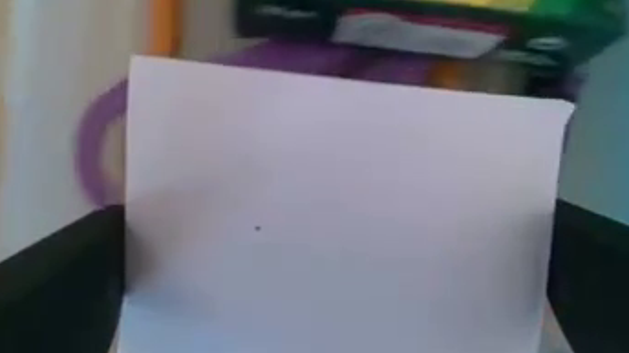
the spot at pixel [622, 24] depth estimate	10 cm.
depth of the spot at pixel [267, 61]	12 cm.
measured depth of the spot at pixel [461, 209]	10 cm.
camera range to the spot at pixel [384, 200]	10 cm.
